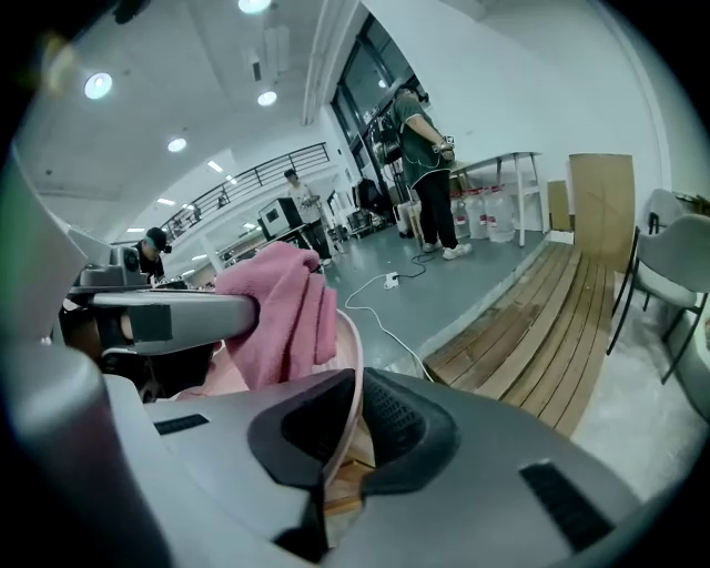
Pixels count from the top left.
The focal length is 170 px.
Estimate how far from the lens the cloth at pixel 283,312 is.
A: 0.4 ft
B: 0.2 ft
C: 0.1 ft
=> A: 0.4 ft
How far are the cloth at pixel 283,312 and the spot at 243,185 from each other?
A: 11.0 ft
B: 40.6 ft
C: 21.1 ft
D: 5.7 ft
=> C: 21.1 ft
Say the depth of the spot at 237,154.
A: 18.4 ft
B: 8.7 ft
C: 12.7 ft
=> C: 12.7 ft
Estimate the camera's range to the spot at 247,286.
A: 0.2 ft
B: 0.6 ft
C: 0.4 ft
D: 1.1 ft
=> C: 0.4 ft
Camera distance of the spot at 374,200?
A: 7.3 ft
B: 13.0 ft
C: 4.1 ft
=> B: 13.0 ft
